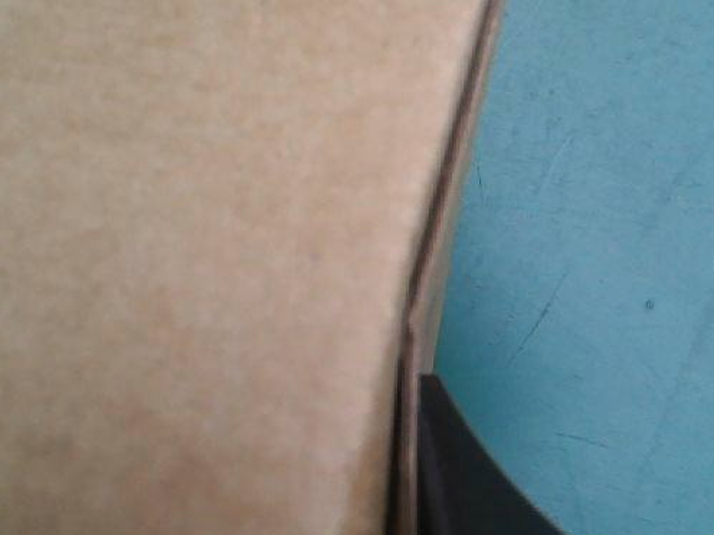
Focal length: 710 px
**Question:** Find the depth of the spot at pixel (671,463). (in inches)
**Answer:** 9.6in

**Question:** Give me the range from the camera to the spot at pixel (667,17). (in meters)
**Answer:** 0.245m

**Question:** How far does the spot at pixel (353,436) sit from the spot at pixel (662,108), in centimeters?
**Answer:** 20.1cm

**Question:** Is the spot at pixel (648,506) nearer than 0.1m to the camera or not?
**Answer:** no

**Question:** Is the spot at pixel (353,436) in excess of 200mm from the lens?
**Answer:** no

